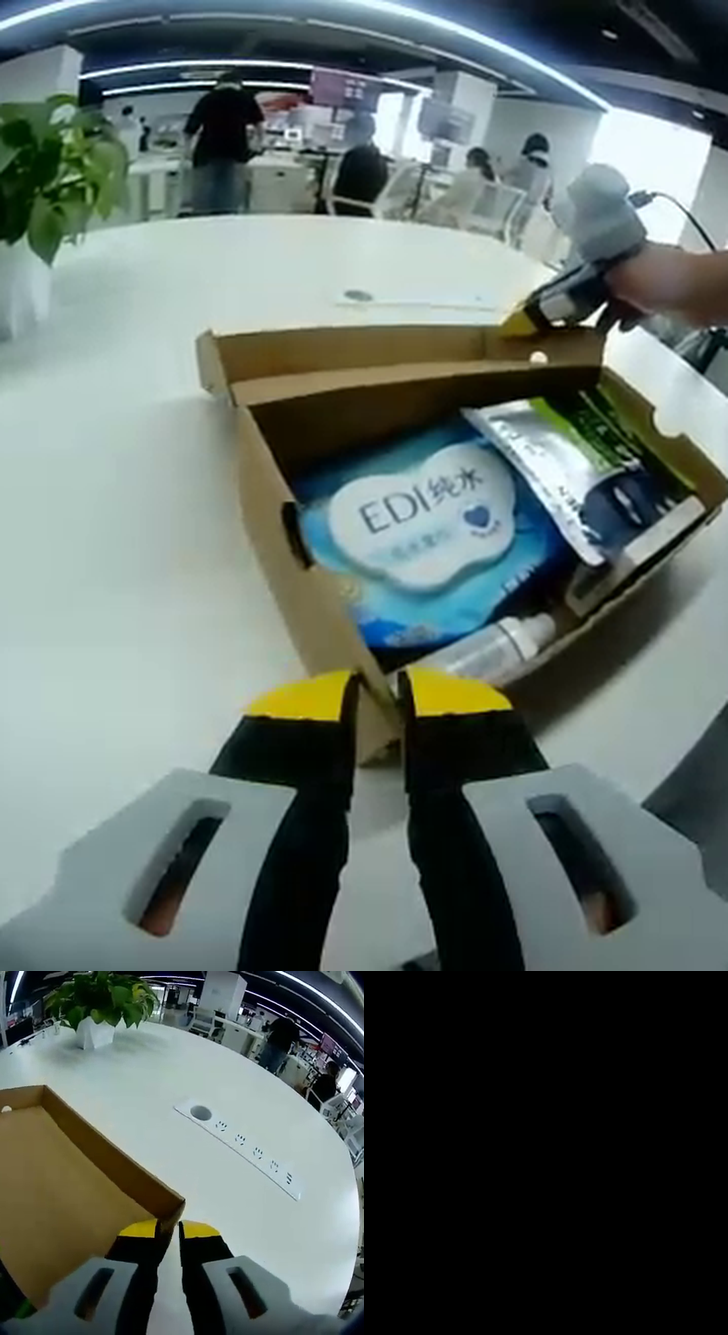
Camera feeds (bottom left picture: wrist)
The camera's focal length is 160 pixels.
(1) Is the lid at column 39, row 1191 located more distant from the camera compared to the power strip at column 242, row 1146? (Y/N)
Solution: N.
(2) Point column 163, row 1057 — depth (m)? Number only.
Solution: 0.417
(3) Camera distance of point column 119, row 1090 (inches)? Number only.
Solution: 11.2
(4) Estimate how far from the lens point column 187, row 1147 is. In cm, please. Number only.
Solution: 24.0
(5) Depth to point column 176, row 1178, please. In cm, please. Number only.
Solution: 20.8
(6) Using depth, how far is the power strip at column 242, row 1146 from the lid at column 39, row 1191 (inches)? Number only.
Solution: 12.1
